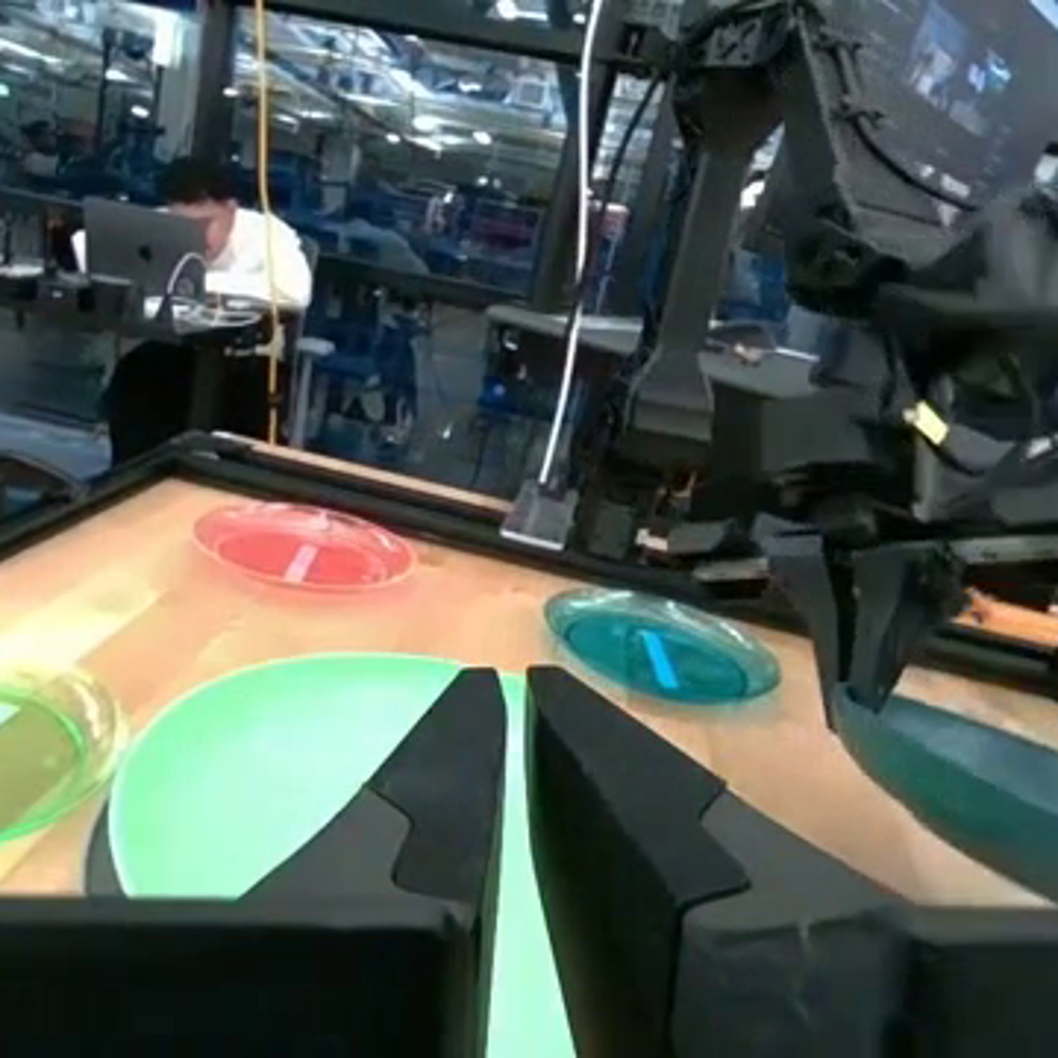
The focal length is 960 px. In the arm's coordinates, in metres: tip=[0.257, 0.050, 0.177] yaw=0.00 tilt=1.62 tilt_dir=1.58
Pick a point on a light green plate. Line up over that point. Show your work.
Light green plate: at (254, 759)
Where the gripper would land: below the image
Gap right in the image ≈ -0.044 m
Gap up in the image ≈ 0.234 m
Image right, in the arm's axes = (cos(yaw), sin(yaw)) = (cos(0.00), sin(0.00)) = (1.000, 0.000)
Image up, in the arm's axes = (-sin(yaw), cos(yaw)) = (0.000, 1.000)
Move = gap right * image right + gap up * image up = -0.044 * (1.000, 0.000) + 0.234 * (0.000, 1.000) = (-0.044, 0.234) m
Target = tip + move = (0.257, 0.050) + (-0.044, 0.234) = (0.213, 0.284) m
Length of the move = sqrt((-0.044)^2 + 0.234^2) = 0.238 m
Lined up before the move (within 0.02 m)? 0.238 >= 0.02, so no
